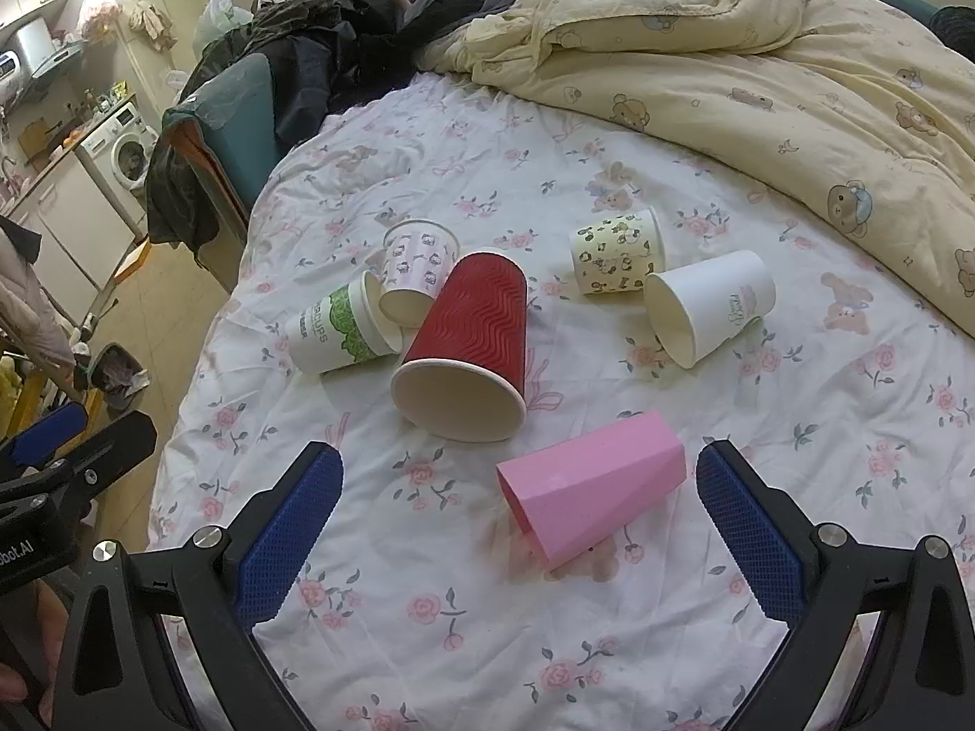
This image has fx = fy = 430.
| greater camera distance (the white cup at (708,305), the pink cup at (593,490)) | the white cup |
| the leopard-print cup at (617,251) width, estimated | 3 in |
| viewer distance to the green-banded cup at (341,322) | 12 in |
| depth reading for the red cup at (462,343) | 10 in |
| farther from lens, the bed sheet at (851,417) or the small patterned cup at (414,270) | the small patterned cup |
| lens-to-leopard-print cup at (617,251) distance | 12 in |
